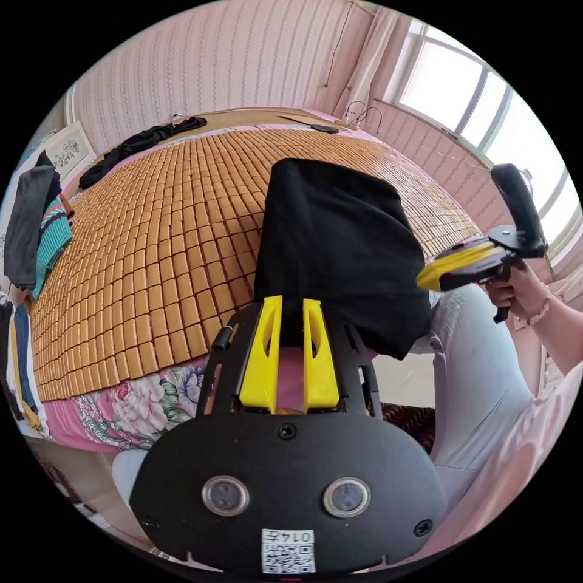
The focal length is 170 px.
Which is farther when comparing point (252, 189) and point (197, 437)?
point (252, 189)

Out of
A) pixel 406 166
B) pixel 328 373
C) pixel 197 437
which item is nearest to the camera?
pixel 197 437

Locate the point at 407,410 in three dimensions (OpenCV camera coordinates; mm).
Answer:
(316, 313, 345)

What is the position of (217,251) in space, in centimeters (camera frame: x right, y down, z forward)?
(-12.8, -7.6, 26.5)

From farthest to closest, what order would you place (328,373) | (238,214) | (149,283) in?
(238,214) → (149,283) → (328,373)

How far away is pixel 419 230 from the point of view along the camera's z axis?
1.317ft

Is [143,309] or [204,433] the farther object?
[143,309]

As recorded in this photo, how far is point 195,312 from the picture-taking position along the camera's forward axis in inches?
8.69

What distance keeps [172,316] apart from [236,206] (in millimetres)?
250

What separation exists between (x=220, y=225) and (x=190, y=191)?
17.6cm

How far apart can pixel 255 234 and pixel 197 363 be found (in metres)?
0.231

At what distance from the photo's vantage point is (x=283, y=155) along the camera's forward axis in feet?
1.547

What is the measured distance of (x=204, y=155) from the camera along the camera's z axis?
0.425m

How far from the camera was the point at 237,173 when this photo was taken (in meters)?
0.387

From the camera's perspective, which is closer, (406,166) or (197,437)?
(197,437)

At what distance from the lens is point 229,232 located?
0.286 m

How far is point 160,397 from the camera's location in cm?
16.5

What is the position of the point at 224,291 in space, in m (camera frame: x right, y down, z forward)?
(-0.102, -0.007, 0.240)

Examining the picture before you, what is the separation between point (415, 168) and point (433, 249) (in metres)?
0.941

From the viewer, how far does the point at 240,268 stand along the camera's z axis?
0.260 m

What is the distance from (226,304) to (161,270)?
0.138m

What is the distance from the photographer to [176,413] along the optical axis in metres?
0.163

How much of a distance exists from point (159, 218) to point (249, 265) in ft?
0.839
